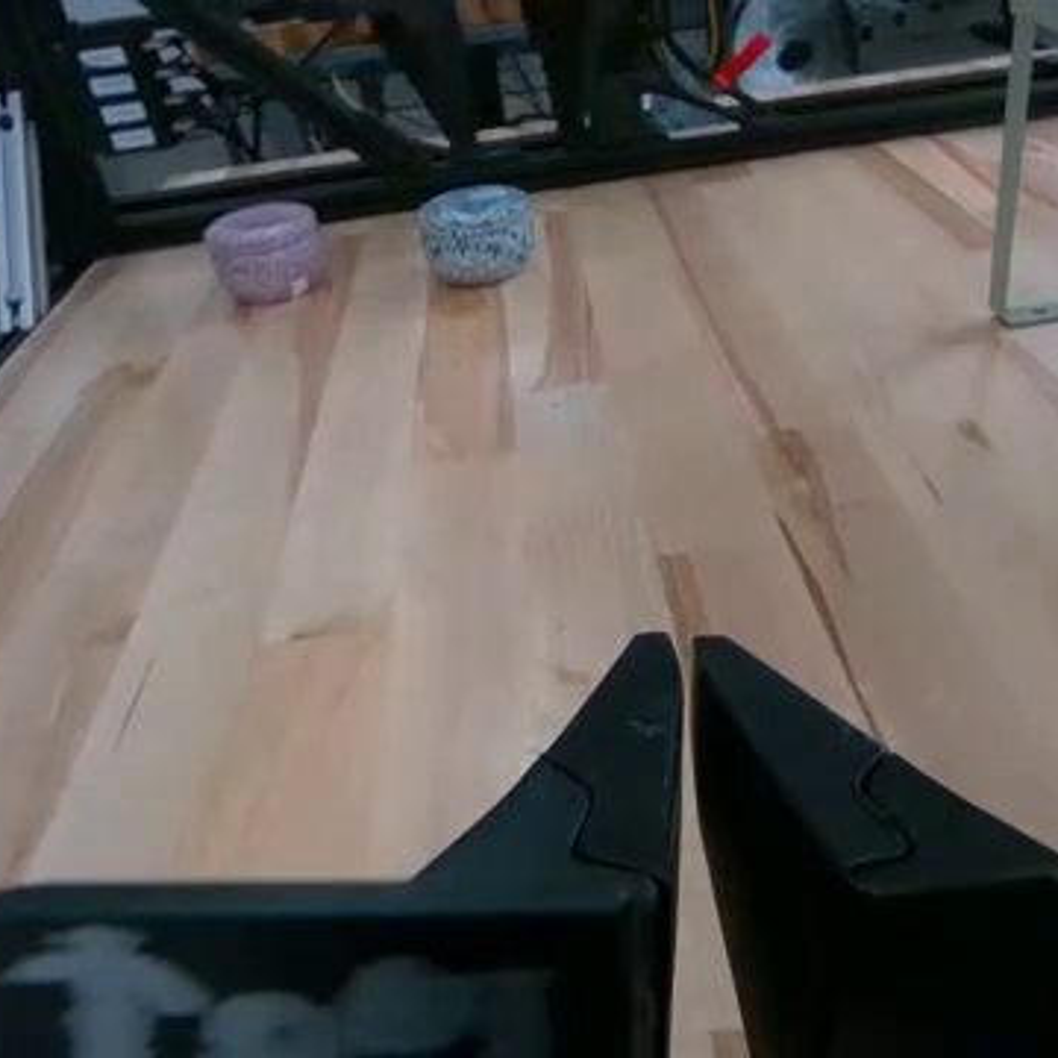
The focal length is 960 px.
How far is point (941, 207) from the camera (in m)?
0.541
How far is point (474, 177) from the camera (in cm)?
64.3
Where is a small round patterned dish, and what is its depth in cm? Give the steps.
Pixel: (480, 218)
Endpoints: (424, 241), (532, 229)
Size in the image = √((532 - 424)² + (241 - 229)²) = 109 px
True size ≈ 5.8 cm
Distance from the camera = focal length × true size / size in the image = 960 × 5.8 / 109 = 51.1 cm
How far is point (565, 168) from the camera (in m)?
0.640
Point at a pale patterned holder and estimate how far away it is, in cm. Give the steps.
Pixel: (265, 239)
Endpoints: (214, 271), (320, 236)
Size in the image = √((320 - 214)² + (271 - 236)²) = 112 px
True size ≈ 6.1 cm
Distance from the camera = focal length × true size / size in the image = 960 × 6.1 / 112 = 52.3 cm
